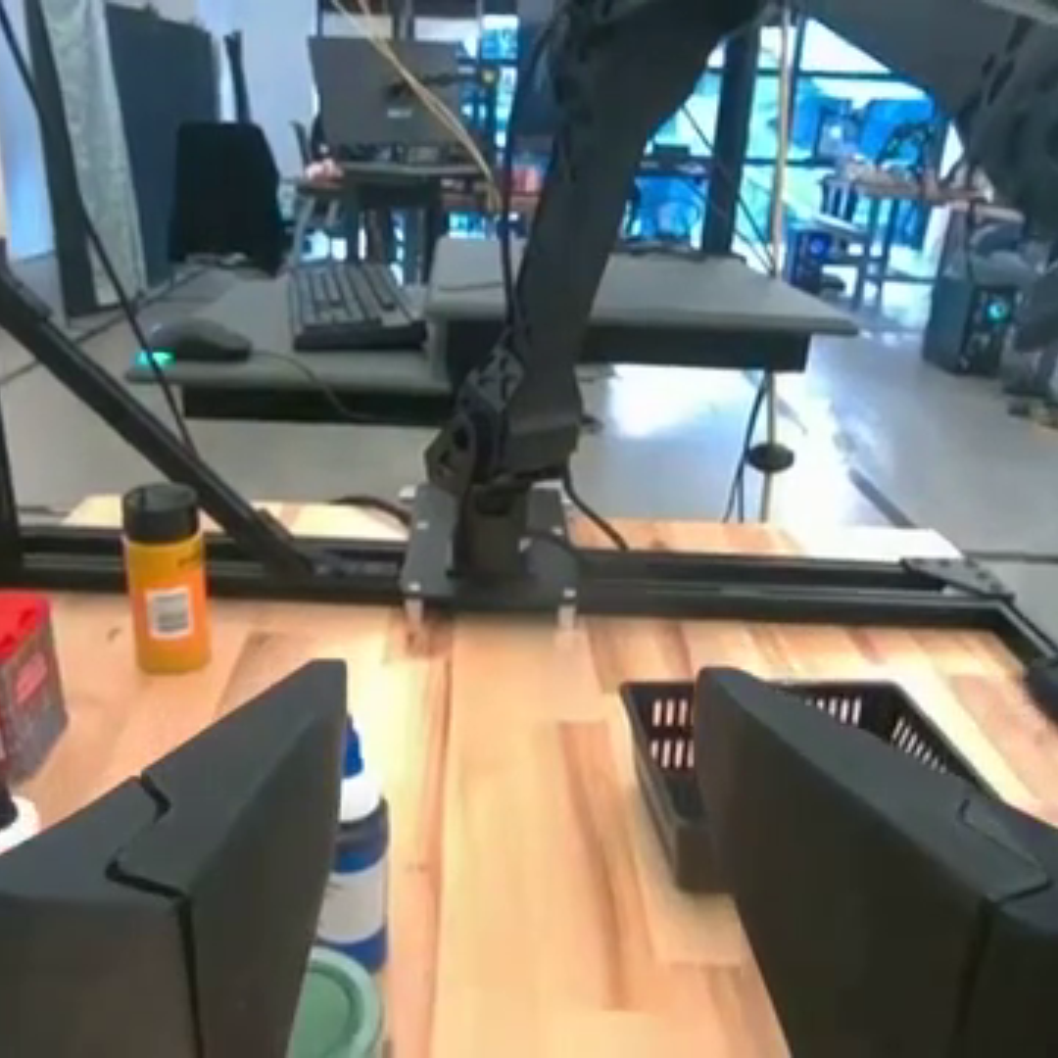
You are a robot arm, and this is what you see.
Query: If the arm swaps the places of the green-lidded jar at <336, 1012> and the orange bottle at <168, 589>, which way does the orange bottle at <168, 589> travel in the image, left or right?
1) left
2) right
Result: 2)
Query: Poking the orange bottle at <168, 589> so it moves toward the image's vertical centre line: left or right side?
1) right
2) left
Result: 2)
Query: With y measured upward from the image's bottom edge, which of the orange bottle at <168, 589> or the green-lidded jar comes first when sorting by y descending?
1) the orange bottle
2) the green-lidded jar
Result: 1)
Query: To drag a selection box from the center of the orange bottle at <168, 589> to the center of the green-lidded jar in top-origin pixel coordinates, would the y displacement be positive or negative?
1) negative
2) positive
Result: 2)
